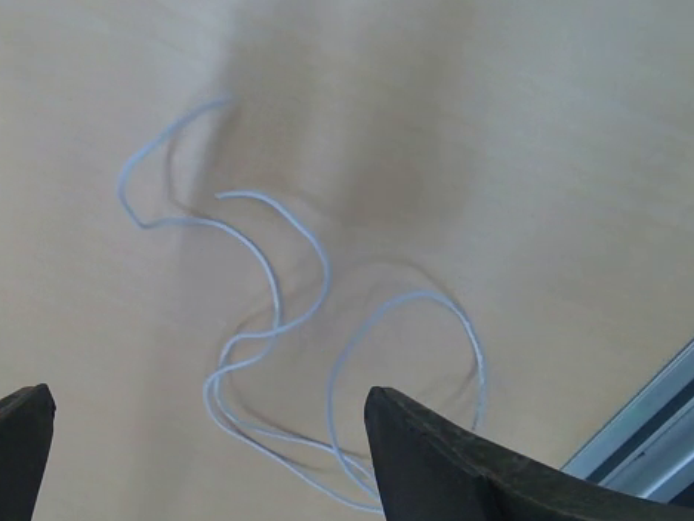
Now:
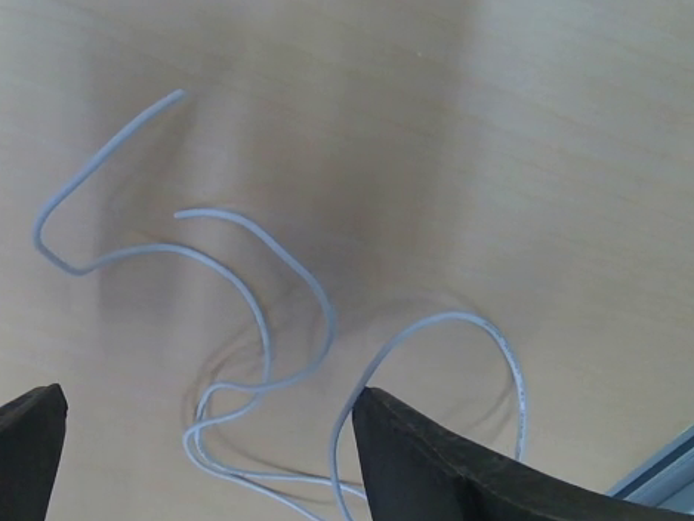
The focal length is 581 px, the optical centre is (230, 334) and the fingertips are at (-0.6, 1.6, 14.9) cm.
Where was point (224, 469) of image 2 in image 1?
[236, 424]
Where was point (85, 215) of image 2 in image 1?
[154, 177]
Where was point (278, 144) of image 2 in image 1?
[301, 143]
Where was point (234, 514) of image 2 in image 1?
[242, 473]
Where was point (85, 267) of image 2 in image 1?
[151, 222]
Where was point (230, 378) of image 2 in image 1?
[247, 332]
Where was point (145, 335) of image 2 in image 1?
[185, 293]
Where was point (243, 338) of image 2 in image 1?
[260, 303]
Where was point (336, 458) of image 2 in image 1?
[333, 422]
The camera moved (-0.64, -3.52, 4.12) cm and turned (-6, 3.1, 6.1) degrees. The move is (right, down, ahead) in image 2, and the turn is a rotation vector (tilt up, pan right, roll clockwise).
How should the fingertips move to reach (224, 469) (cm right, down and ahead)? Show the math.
Same point in image 1: (236, 424)
Lens distortion: small
With the camera's turn undone = (236, 424) rotated by (6, -3.1, -6.1) degrees = (211, 363)
Shift in y = 363 − 469 = -106 px
Pixels from centre = 363 − 334 = 29 px
Depth = (focal length × move down − pixels from centre × move ahead) / shift = (581 × (-3.52) − 29 × 4.12) / (-106) = (-2045.12 − 119.48) / (-106) = -2164.6 / (-106) = 20.4 cm
Right of the camera = (x − centre x) × depth / focal length = (224 − 230) × 20.4 / 581 = -0.2 cm
Down from the camera = (y − centre y) × depth / focal length = (469 − 334) × 20.4 / 581 = 4.7 cm
Offset = (right, down, depth) − fingertips = (-0.2, 4.7, 20.4) − (-0.6, 1.6, 14.9) = (0.4, 3.1, 5.5) cm
Is that point where the fingertips would close? no
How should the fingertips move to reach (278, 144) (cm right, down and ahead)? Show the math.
Same point in image 1: (301, 143)
Lens distortion: small
With the camera's turn undone = (301, 143) rotated by (6, -3.1, -6.1) degrees = (247, 69)
Shift in y = 69 − 144 = -75 px
Pixels from centre = 69 − 334 = -265 px
Depth = (focal length × move down − pixels from centre × move ahead) / shift = (581 × (-3.52) − (-265) × 4.12) / (-75) = (-2045.12 − (-1091.8)) / (-75) = -953.32 / (-75) = 12.7 cm
Right of the camera = (x − centre x) × depth / focal length = (278 − 230) × 12.7 / 581 = 1.0 cm
Down from the camera = (y − centre y) × depth / focal length = (144 − 334) × 12.7 / 581 = -4.2 cm
Offset = (right, down, depth) − fingertips = (1.0, -4.2, 12.7) − (-0.6, 1.6, 14.9) = (1.6, -5.8, -2.2) cm
Is that point where the fingertips would close? no
